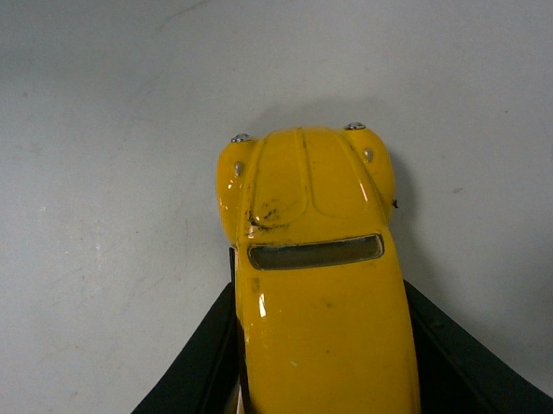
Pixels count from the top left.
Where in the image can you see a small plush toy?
no small plush toy in view
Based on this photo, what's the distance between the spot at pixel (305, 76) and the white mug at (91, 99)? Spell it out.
no white mug in view
